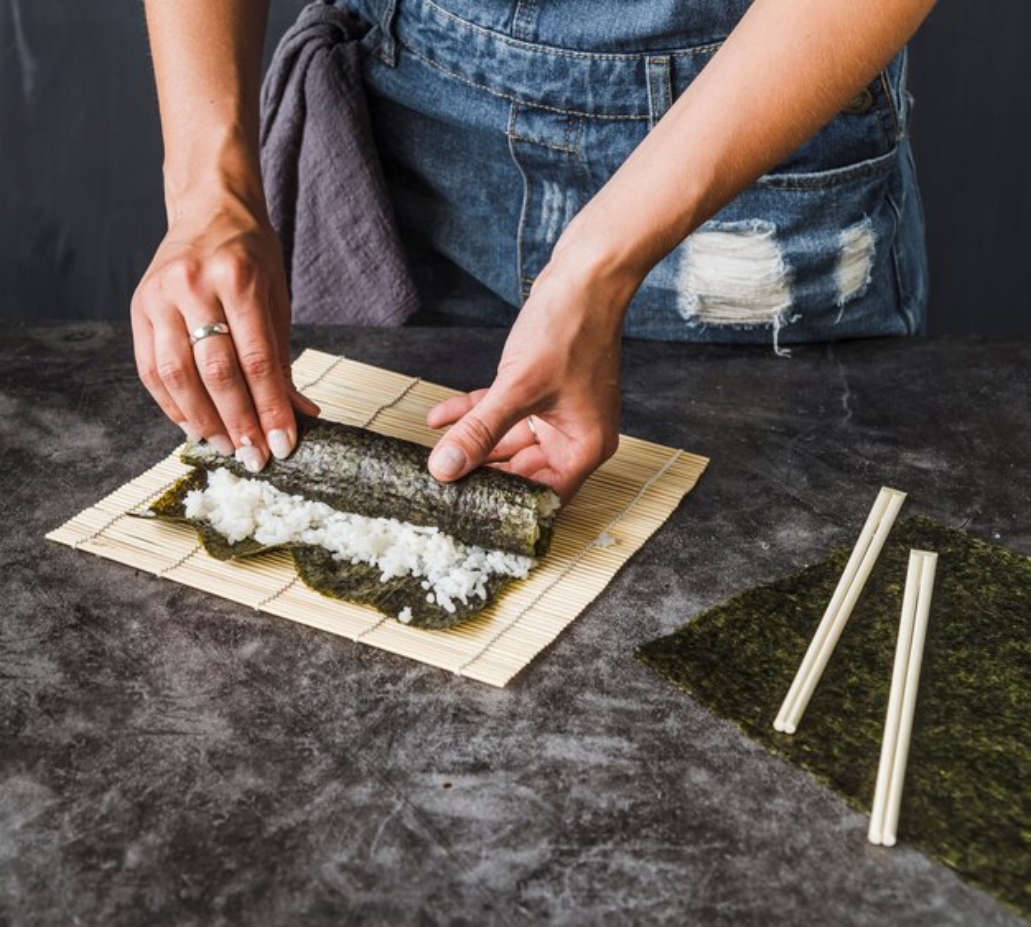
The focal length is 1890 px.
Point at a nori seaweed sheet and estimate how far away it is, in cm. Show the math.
Pixel: (402, 486)
Endpoints: (188, 447), (550, 522)
Apparent size = sqrt((550 - 188)**2 + (522 - 447)**2) = 370 px
Actual size ~ 18.5 cm
Depth = focal length * actual size / apparent size = 1890 * 18.5 / 370 = 94.5 cm
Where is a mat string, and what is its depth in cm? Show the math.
Pixel: (572, 562)
Endpoints: (455, 674), (682, 451)
Apparent size = sqrt((682 - 455)**2 + (674 - 451)**2) = 318 px
Actual size ~ 16.9 cm
Depth = focal length * actual size / apparent size = 1890 * 16.9 / 318 = 100.4 cm
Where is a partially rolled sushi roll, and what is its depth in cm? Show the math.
Pixel: (369, 521)
Endpoints: (172, 488), (544, 550)
Apparent size = sqrt((544 - 172)**2 + (550 - 488)**2) = 377 px
Actual size ~ 18.8 cm
Depth = focal length * actual size / apparent size = 1890 * 18.8 / 377 = 94.2 cm
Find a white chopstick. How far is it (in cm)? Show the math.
Pixel: (901, 698)
Endpoints: (881, 840), (924, 550)
Apparent size = sqrt((924 - 881)**2 + (840 - 550)**2) = 293 px
Actual size ~ 13.0 cm
Depth = focal length * actual size / apparent size = 1890 * 13.0 / 293 = 83.9 cm
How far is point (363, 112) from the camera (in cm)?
116.1
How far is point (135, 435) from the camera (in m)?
1.051
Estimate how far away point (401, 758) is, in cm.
82.5
